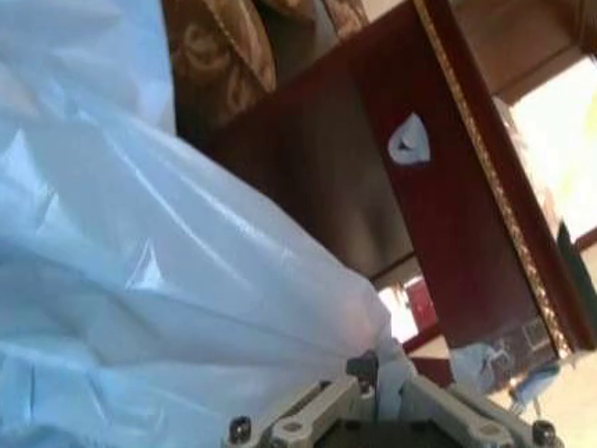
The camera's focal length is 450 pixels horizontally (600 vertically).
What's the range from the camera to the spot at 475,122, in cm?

60.9 cm

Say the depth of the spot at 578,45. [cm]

295.2 cm

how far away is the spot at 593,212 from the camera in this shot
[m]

2.751 m

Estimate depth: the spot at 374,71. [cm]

69.3 cm

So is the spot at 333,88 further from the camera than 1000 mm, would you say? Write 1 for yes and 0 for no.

0

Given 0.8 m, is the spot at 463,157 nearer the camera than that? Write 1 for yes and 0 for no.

1

